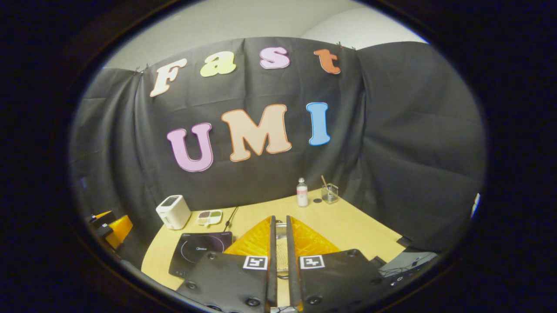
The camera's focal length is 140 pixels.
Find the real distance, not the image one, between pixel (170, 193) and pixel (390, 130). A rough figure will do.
151 centimetres
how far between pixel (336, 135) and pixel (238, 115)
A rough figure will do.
67 centimetres
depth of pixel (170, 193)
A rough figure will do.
66 centimetres
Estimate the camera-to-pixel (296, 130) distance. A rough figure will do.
85 centimetres
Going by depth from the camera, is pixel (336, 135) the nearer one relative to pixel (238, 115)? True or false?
false
